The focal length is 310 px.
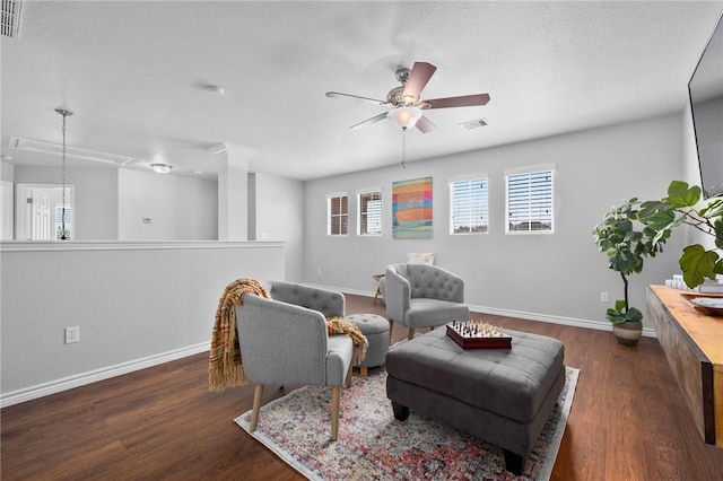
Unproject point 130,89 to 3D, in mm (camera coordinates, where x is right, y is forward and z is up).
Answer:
(-2157, 2939, 1408)

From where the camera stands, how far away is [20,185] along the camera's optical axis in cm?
559

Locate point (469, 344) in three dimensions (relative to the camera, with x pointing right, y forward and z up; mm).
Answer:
(648, 1891, -628)

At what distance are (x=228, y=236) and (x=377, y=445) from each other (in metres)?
3.73

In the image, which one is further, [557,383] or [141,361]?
[141,361]

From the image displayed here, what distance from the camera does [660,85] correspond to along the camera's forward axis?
2.85m

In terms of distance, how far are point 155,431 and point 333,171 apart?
533 cm

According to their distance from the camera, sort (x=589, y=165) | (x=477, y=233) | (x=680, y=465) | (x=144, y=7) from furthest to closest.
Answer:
(x=477, y=233), (x=589, y=165), (x=144, y=7), (x=680, y=465)

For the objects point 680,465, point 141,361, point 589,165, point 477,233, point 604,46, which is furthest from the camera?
point 477,233

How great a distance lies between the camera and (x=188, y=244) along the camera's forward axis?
10.3 ft

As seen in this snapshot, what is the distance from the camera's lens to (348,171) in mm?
6496

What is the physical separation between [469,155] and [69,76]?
4798mm

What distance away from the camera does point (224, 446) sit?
5.64 ft

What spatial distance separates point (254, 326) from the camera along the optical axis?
1.83 metres

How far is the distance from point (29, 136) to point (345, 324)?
504 centimetres

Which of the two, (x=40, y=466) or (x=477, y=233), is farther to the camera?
(x=477, y=233)

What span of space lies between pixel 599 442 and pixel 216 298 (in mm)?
3373

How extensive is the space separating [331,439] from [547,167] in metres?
4.20

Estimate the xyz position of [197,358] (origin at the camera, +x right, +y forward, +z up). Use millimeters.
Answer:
(-1594, 3053, -1145)

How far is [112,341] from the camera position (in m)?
2.65

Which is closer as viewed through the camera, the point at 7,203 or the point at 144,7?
the point at 144,7

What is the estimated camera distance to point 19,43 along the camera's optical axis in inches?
87.4

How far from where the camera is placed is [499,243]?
469 cm
